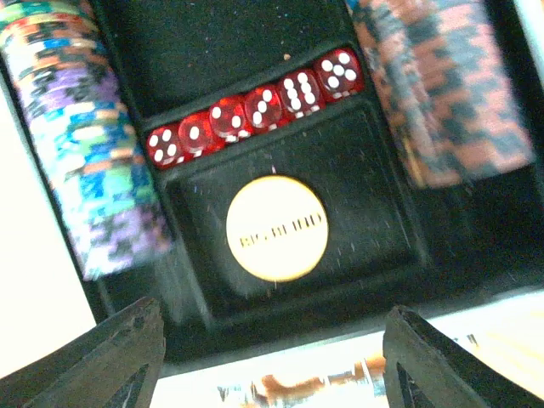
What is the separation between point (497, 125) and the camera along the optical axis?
100mm

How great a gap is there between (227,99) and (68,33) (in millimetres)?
69

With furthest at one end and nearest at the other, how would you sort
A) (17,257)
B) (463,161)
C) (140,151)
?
(17,257)
(140,151)
(463,161)

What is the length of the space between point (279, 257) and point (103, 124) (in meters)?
0.095

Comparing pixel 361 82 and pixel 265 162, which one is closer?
pixel 361 82

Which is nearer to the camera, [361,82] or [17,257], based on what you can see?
[361,82]

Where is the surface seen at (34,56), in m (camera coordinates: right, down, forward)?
(-0.094, -0.058, 0.130)

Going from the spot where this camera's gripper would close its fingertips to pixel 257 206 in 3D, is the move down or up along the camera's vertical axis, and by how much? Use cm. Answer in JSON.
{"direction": "up", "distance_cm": 3.1}

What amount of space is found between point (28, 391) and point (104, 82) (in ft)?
0.409

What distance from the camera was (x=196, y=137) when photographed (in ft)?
0.473

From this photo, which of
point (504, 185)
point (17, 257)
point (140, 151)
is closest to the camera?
point (504, 185)

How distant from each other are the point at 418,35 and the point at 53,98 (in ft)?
0.442

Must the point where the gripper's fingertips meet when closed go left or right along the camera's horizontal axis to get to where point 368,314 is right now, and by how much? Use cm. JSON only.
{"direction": "right", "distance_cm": 3.6}

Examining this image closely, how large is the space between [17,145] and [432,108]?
214 mm

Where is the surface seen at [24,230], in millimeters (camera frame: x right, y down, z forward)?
(-146, 17, 193)

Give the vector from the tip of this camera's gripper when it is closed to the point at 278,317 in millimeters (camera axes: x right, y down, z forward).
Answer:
(1, 18, 50)

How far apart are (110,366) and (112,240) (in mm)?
74

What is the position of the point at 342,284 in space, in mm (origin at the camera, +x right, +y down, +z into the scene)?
(31, 36, 145)

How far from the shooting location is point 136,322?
3.03 inches

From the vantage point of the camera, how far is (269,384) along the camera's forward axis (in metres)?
0.170

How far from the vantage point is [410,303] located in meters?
0.124

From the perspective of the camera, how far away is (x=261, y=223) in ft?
0.510

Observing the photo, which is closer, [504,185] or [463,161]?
[463,161]

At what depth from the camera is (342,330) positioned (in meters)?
0.128

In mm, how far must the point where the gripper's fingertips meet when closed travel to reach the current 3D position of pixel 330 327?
45

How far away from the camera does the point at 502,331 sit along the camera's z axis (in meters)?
0.145

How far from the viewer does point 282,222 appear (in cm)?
15.3
